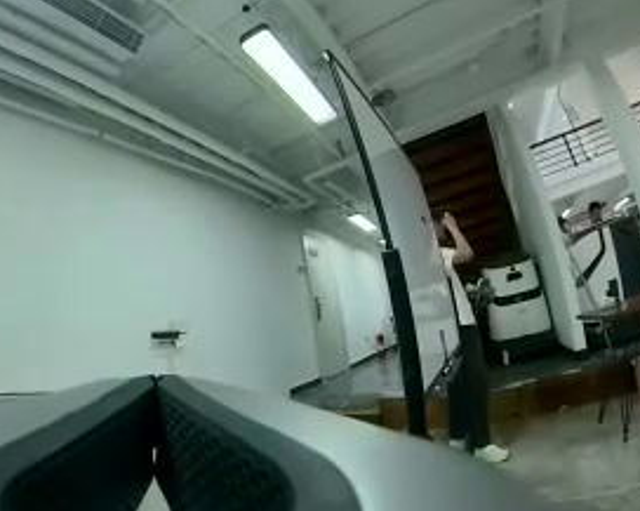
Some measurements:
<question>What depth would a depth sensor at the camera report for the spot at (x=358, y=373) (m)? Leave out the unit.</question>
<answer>4.87</answer>
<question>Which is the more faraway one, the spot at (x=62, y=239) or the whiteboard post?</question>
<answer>spot at (x=62, y=239)</answer>
